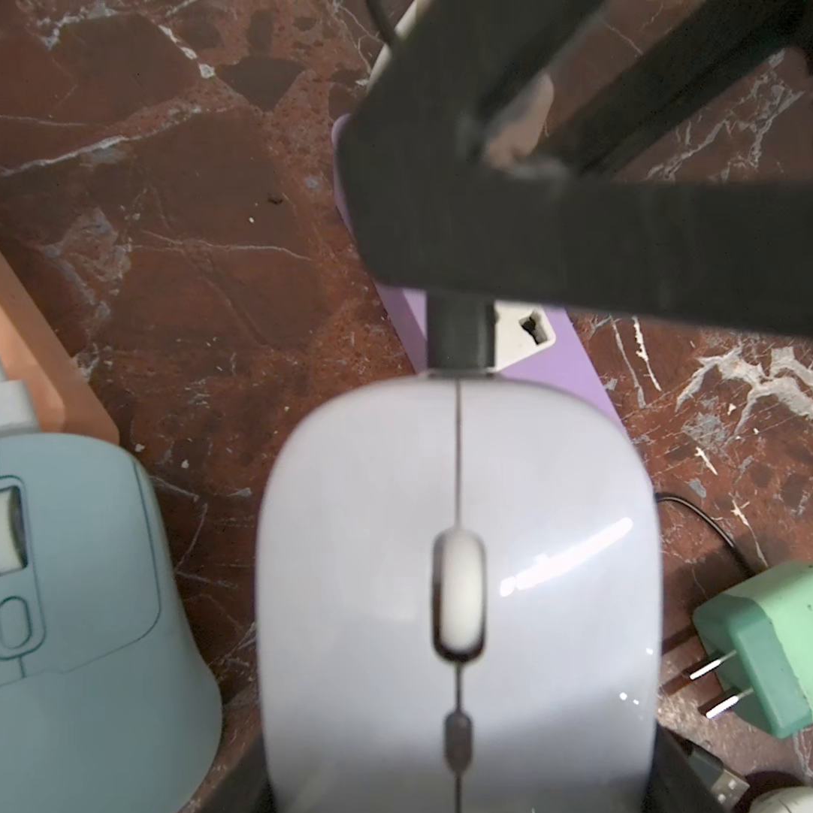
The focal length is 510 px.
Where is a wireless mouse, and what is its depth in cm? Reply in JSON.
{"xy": [458, 552], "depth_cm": 6.2}
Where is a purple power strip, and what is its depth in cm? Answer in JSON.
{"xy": [558, 367], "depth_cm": 16.9}
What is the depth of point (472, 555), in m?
0.062
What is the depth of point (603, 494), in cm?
6.5
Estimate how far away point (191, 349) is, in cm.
17.9
